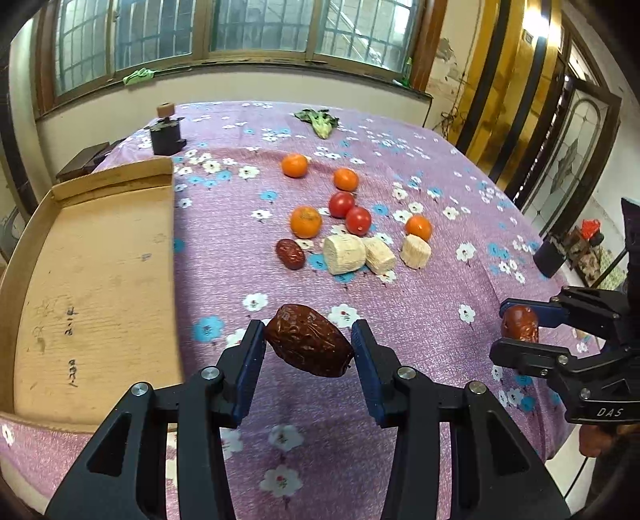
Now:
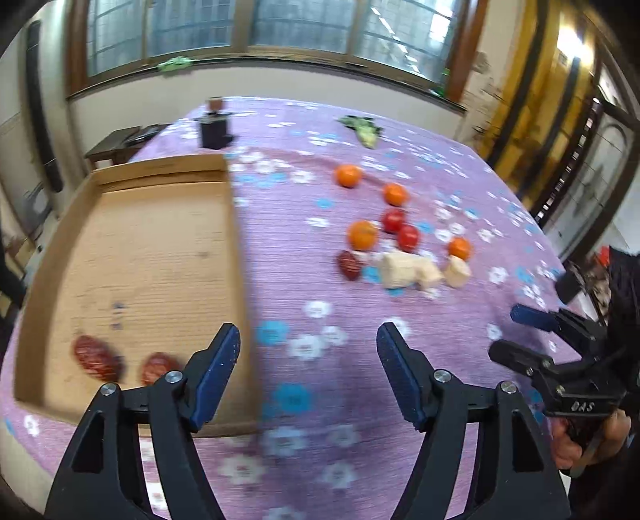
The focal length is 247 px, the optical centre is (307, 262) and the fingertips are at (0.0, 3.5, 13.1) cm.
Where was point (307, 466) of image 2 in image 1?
[245, 471]
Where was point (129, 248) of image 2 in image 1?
[81, 257]
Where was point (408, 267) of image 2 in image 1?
[354, 249]
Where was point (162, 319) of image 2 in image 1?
[106, 322]
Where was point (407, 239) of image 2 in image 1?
[356, 222]
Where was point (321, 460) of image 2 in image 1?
[261, 464]
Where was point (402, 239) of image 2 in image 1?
[350, 222]
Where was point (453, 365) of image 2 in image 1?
[415, 353]
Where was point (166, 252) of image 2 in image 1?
[112, 258]
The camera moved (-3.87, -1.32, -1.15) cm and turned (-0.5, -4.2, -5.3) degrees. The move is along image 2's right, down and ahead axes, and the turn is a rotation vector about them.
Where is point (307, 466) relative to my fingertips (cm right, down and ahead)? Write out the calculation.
In image 1: (245, 471)
Lens distortion: too large to triangulate
Depth: about 12.0 cm
Right of the camera: about 0.0 cm
Down from the camera: about 13.3 cm
Offset = (right, down, depth) - fingertips = (0.0, 13.3, 12.0) - (0.0, 3.5, 13.1) = (0.0, 9.8, -1.1) cm
Would the fingertips close on that exact spot? no
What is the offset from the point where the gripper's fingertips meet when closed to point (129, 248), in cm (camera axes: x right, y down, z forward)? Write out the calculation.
In image 1: (81, 257)
Lens distortion: too large to triangulate
Depth: about 20.6 cm
Right of the camera: about -18.4 cm
Down from the camera: about -1.5 cm
Offset = (right, down, depth) - fingertips = (-18.4, -1.5, 20.6) - (0.0, 3.5, 13.1) = (-18.4, -5.0, 7.5) cm
Would the fingertips close on that exact spot? no
